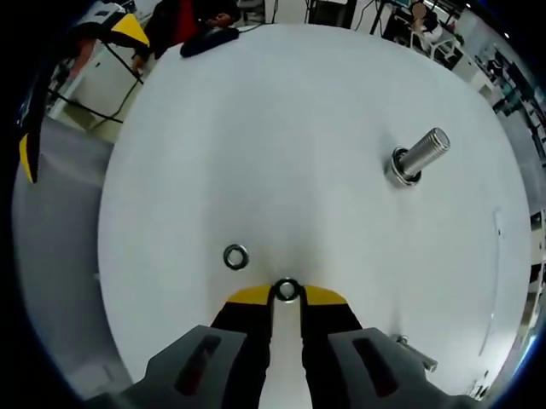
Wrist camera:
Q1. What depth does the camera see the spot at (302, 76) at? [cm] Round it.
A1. 17 centimeters

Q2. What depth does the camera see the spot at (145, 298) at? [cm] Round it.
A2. 12 centimeters

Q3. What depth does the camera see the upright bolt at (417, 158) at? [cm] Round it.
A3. 10 centimeters

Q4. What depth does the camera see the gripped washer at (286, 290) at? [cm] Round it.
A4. 12 centimeters

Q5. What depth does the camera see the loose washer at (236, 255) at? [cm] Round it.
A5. 13 centimeters

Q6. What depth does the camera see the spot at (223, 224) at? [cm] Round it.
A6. 13 centimeters

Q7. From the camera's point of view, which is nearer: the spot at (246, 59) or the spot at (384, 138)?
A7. the spot at (384, 138)

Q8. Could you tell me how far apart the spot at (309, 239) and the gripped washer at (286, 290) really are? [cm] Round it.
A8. 4 centimeters

